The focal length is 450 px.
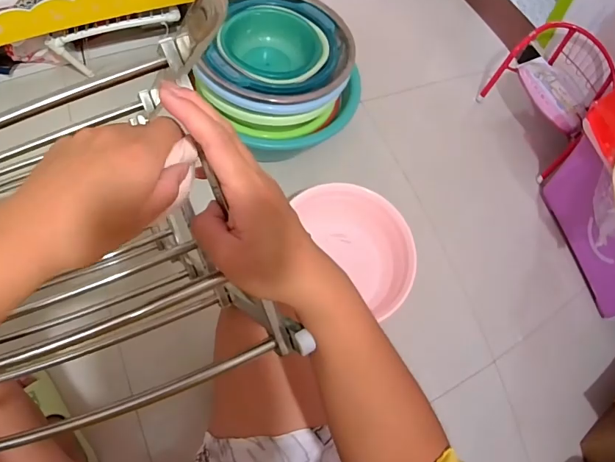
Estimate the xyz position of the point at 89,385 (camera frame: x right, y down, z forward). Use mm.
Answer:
(-428, 342, 832)

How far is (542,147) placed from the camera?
1.420 metres

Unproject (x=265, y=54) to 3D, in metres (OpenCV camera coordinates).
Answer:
(-0.090, -0.426, 1.038)

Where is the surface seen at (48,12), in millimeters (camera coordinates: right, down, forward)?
(-583, -501, 827)

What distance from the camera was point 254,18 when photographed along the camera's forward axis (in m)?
0.985

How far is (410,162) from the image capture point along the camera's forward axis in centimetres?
127.9

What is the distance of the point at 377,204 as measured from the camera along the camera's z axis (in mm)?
1036

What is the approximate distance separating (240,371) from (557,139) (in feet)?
4.476

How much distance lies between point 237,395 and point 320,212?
685mm

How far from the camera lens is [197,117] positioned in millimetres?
256

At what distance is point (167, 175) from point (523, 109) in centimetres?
164.8

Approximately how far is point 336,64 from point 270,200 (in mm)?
789

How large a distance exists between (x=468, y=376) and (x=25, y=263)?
41.27 inches

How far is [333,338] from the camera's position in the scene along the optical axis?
303 millimetres

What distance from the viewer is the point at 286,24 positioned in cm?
100.3

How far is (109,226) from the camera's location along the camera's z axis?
0.225 metres

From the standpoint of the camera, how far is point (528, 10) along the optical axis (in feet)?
6.970

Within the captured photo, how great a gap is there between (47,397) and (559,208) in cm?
147.5
